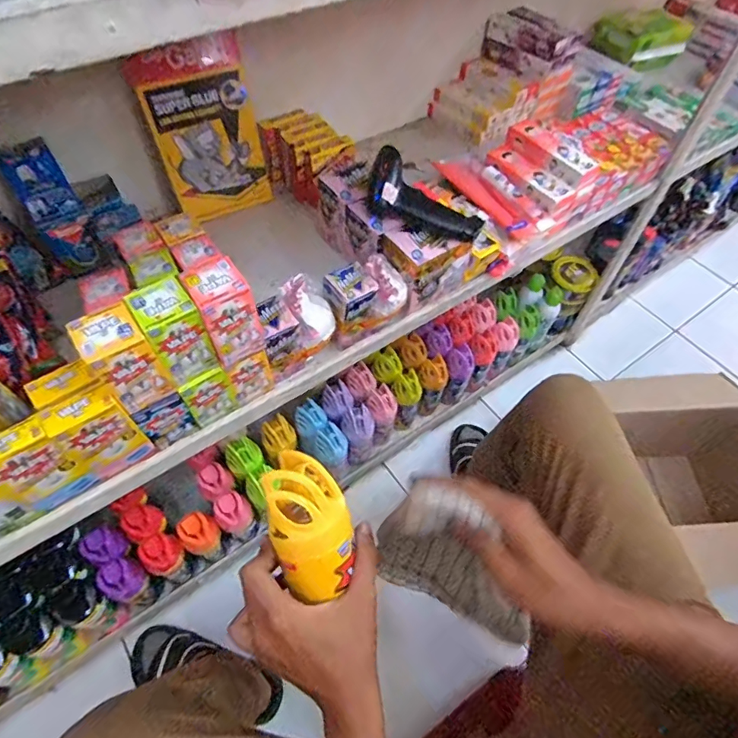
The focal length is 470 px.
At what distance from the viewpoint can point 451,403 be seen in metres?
1.08

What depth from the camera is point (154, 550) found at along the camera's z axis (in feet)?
2.49

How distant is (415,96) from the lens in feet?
5.50

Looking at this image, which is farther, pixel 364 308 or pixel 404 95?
pixel 404 95

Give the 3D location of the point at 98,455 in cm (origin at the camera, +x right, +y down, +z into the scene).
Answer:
(-27.4, 8.7, 47.2)

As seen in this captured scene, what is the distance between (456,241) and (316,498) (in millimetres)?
395

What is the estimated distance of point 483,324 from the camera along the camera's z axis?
1038 millimetres

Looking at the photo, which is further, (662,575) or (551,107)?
(551,107)

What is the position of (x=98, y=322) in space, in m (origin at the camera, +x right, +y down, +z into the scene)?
(-0.238, -0.041, 0.409)

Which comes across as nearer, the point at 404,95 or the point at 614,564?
the point at 614,564

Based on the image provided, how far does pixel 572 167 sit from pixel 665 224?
2.500 feet

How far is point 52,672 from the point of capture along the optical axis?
791 millimetres

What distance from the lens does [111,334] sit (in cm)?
40.0

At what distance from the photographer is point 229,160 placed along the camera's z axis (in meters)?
0.71

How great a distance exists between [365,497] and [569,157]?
2.347 ft

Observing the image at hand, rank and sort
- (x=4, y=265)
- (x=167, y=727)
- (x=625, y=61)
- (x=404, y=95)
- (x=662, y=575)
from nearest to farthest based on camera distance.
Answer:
(x=167, y=727) → (x=662, y=575) → (x=4, y=265) → (x=625, y=61) → (x=404, y=95)

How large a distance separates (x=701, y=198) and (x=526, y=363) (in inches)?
27.32

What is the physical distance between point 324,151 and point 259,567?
0.61 metres

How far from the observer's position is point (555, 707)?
41.9 cm

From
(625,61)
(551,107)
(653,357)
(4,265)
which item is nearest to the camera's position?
(4,265)

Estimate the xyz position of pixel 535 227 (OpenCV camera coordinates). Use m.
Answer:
(0.241, -0.205, 0.675)

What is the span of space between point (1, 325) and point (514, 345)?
2.934 ft

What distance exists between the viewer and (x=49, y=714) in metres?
0.87
